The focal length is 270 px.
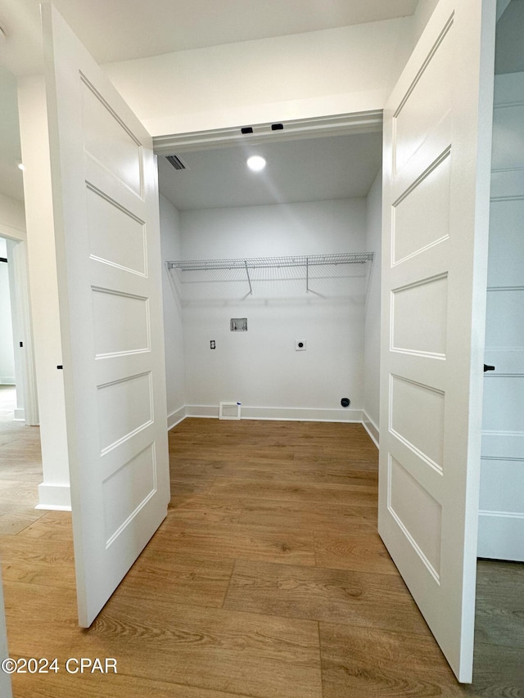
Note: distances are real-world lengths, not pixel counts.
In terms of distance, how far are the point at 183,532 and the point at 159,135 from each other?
6.76 feet

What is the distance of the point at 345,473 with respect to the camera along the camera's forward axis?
2.01 metres

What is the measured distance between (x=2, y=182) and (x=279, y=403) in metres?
3.50

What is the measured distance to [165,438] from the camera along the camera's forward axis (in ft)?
5.08

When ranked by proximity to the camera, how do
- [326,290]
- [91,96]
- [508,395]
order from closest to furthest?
[91,96]
[508,395]
[326,290]

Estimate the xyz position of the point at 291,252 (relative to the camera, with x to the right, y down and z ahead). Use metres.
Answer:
(0.32, -1.08, 3.05)

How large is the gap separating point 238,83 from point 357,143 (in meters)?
1.07

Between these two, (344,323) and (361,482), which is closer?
(361,482)

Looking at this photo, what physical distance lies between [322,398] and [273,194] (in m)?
2.26

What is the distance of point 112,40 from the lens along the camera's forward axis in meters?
1.34

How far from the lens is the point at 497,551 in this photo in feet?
4.07

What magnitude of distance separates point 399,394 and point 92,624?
4.73 ft

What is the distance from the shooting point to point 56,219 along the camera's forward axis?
849mm

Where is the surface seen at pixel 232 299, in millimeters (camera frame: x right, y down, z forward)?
(-338, -572, 3184)

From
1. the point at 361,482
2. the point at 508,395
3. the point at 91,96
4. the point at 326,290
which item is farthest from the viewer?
the point at 326,290

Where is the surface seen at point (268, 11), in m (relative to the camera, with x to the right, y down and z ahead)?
(0.03, -1.51, 1.22)

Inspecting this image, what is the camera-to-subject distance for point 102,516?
1.00 meters

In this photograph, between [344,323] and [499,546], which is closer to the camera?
[499,546]

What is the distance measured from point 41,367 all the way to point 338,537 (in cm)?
192

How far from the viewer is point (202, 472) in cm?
204

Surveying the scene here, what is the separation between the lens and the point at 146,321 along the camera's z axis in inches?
54.2

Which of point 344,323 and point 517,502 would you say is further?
point 344,323

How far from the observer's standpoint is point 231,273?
314 centimetres
